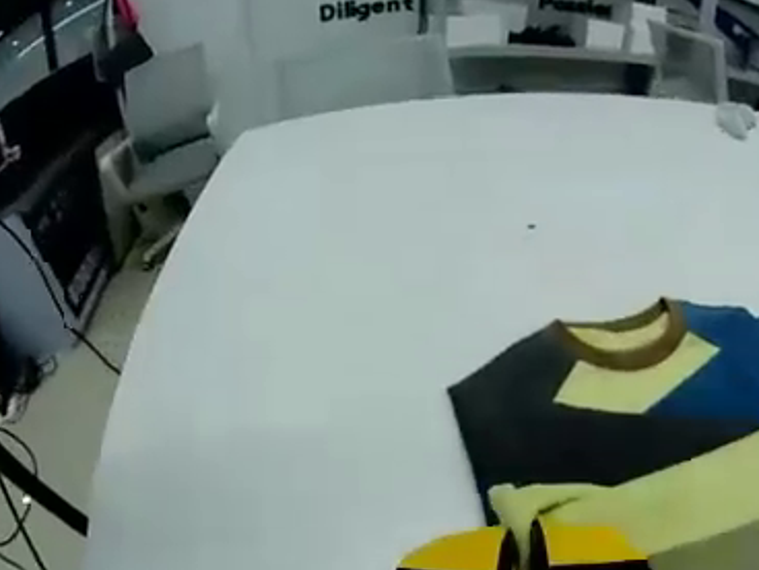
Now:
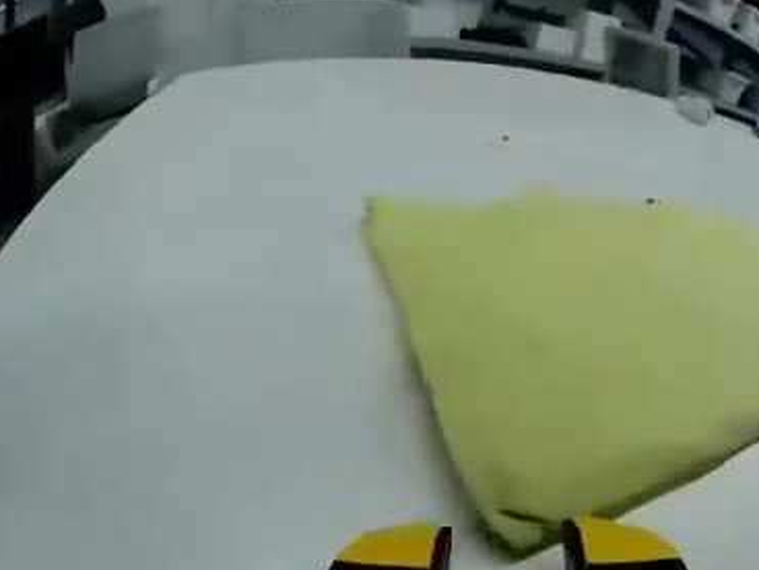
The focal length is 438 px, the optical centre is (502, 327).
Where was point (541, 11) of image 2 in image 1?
[587, 2]
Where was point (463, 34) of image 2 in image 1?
[511, 38]
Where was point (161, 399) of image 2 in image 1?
[290, 501]
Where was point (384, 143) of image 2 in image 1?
[426, 245]
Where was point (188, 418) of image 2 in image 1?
[309, 514]
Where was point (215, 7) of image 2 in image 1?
[261, 31]
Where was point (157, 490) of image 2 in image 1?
[296, 557]
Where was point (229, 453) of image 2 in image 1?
[337, 535]
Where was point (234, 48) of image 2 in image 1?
[284, 100]
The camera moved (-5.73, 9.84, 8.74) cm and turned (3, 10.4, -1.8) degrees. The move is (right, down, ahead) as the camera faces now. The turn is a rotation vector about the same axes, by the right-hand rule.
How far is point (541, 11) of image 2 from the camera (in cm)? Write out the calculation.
Same point in image 1: (587, 2)
Lens distortion: too large to triangulate
Estimated depth ≈ 227.0 cm
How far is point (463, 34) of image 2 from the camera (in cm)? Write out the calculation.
Same point in image 1: (511, 38)
Lens distortion: too large to triangulate
Estimated depth ≈ 180.4 cm
